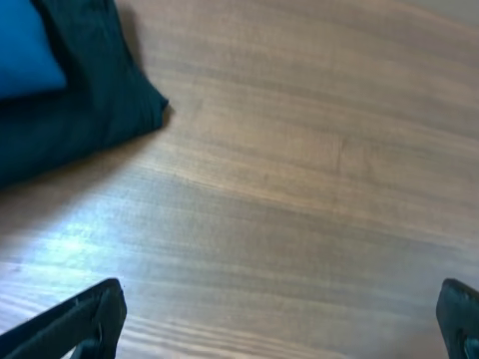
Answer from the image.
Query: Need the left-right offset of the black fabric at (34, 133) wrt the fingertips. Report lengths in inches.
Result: Roughly 7.4 in left.
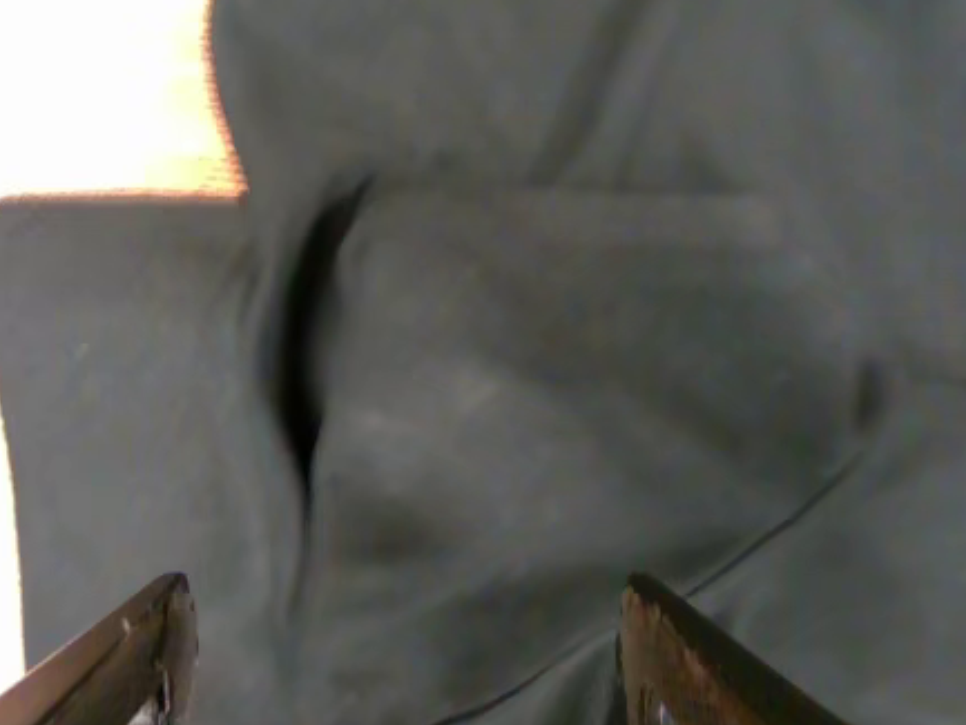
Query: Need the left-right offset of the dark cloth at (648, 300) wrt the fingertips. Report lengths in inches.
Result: Roughly 2.6 in right.
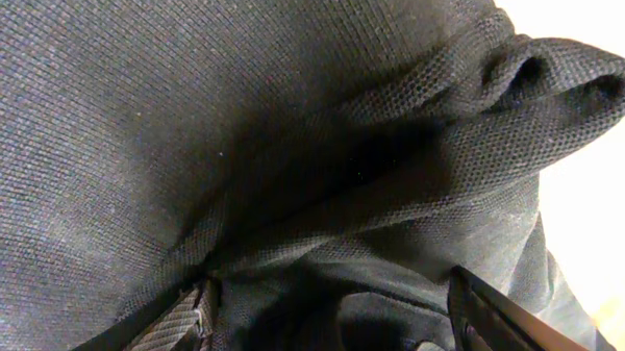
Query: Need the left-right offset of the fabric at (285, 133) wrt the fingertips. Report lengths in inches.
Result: Roughly 0.4 in left.
